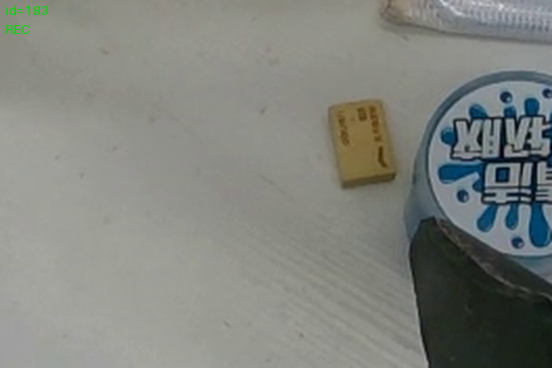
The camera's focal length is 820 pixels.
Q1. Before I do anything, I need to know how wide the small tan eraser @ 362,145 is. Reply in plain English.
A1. My estimate is 1 inch.

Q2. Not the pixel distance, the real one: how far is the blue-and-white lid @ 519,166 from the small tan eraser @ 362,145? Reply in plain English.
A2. I'd say 3 inches.

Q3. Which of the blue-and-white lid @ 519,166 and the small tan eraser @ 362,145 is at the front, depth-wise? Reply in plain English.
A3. The blue-and-white lid is nearer.

